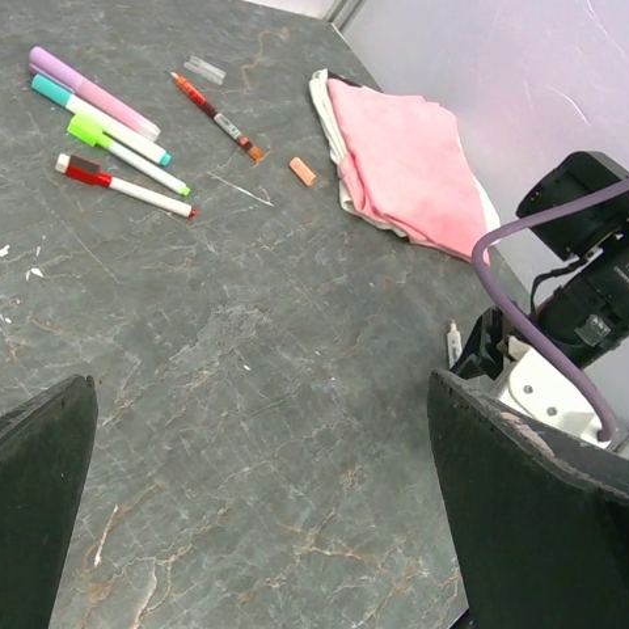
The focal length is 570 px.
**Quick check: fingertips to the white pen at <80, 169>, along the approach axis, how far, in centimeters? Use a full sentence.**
The approach depth from the fingertips to the white pen at <80, 169> is about 27.4 cm.

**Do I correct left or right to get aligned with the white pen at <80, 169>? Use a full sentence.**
In this image, the white pen at <80, 169> sits on the gripper's left.

